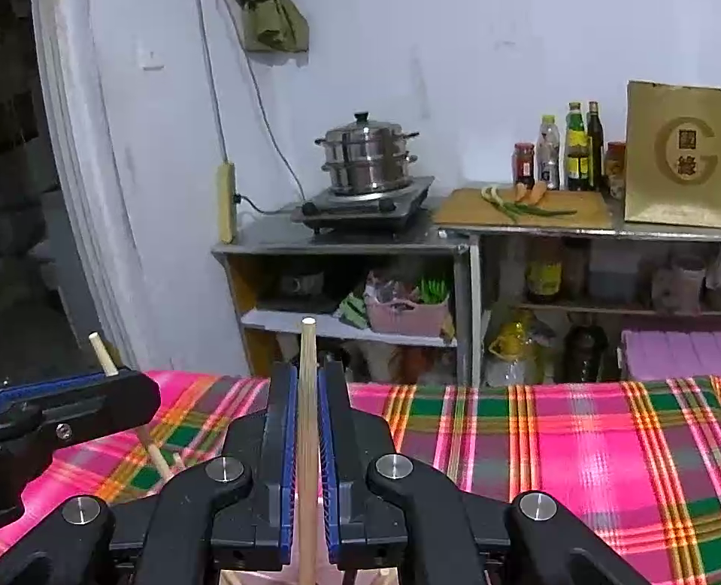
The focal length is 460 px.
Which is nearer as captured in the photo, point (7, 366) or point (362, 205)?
point (362, 205)

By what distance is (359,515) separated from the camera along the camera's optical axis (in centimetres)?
7.4

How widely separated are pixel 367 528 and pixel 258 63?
64.76 inches

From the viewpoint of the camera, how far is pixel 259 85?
1.444m

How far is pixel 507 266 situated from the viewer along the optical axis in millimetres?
1375

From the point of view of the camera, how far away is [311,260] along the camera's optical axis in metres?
1.430

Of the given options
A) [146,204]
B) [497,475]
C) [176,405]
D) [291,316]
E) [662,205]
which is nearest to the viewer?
[497,475]

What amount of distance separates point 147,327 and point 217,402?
715mm

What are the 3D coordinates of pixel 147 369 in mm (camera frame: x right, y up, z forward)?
(-597, -227, 1206)

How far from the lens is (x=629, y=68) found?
1.112 m

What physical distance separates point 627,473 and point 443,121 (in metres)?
1.265

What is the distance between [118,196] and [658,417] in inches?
46.29

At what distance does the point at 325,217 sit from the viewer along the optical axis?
47.13 inches

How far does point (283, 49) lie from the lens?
4.696 feet

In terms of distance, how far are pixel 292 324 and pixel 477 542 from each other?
134.7cm

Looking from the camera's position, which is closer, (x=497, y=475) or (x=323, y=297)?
(x=497, y=475)

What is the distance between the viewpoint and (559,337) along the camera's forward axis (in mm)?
1451

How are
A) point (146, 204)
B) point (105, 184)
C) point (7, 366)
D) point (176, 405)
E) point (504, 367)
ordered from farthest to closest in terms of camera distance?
point (7, 366)
point (504, 367)
point (146, 204)
point (105, 184)
point (176, 405)

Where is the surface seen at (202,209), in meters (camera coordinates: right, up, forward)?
(-0.450, 0.238, 1.258)

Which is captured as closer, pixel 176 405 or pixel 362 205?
pixel 176 405

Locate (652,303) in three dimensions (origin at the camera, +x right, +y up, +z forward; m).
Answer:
(0.897, -0.047, 1.212)

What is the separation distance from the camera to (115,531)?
6.2 cm

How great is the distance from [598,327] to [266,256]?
1111mm
